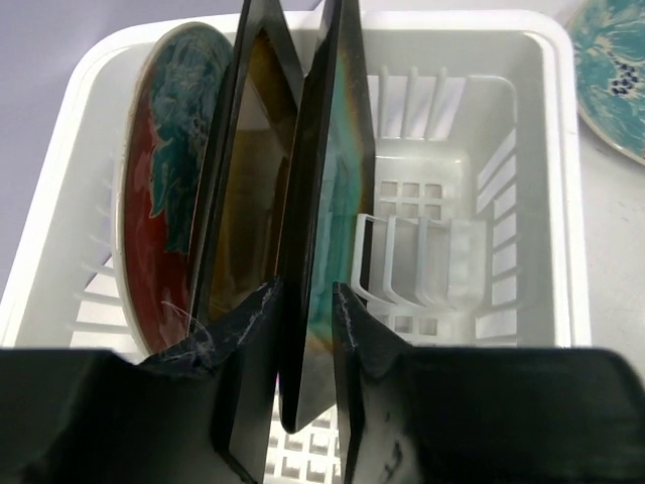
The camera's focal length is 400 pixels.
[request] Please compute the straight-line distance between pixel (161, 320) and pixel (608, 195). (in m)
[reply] 0.371 metres
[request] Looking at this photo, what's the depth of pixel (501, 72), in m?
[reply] 0.252 metres
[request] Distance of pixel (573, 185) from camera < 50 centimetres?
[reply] yes
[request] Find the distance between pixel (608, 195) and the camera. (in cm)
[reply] 34.4 centimetres
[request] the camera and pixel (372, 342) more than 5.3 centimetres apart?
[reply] yes
